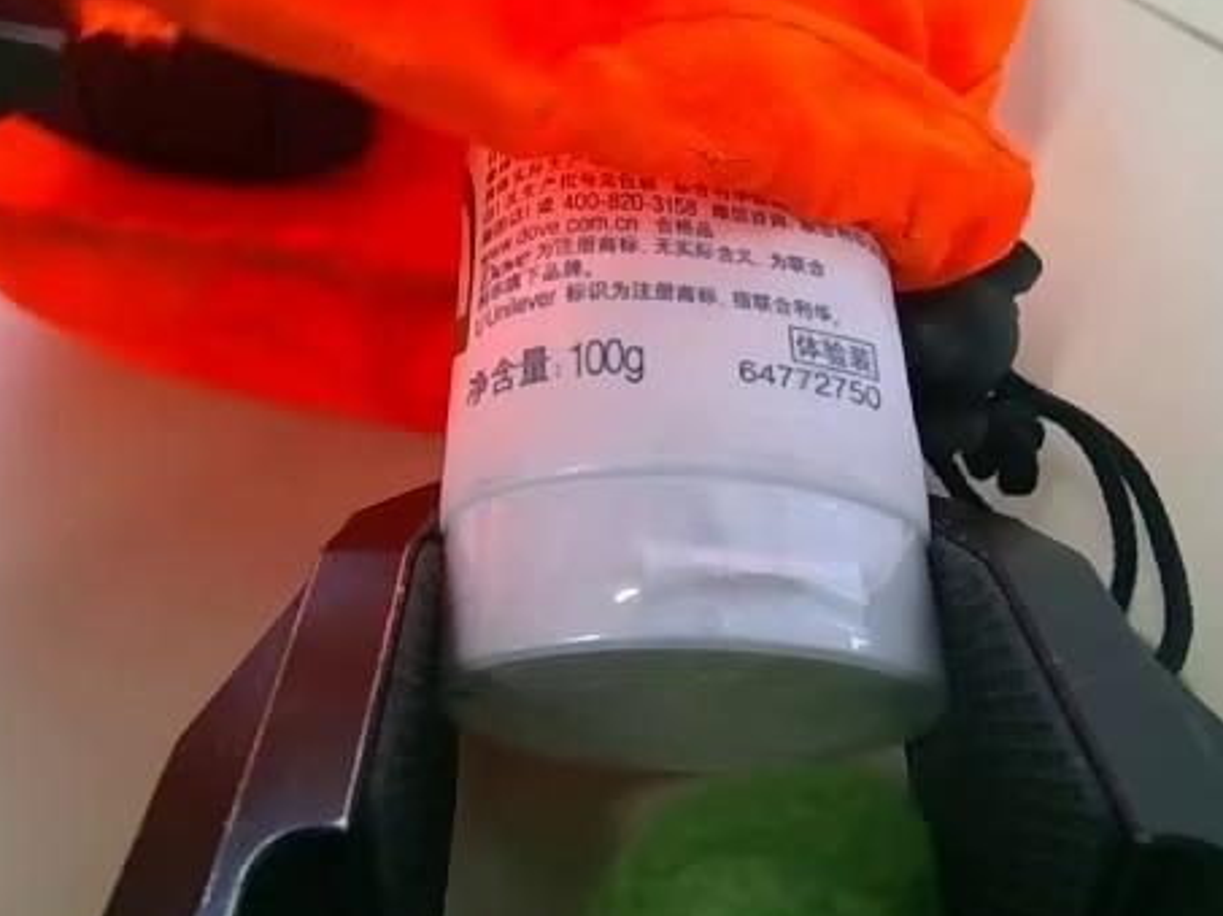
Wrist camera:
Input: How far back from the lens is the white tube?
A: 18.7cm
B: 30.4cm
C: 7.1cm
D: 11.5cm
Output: C
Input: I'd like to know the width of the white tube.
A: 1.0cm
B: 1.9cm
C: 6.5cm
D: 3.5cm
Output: D
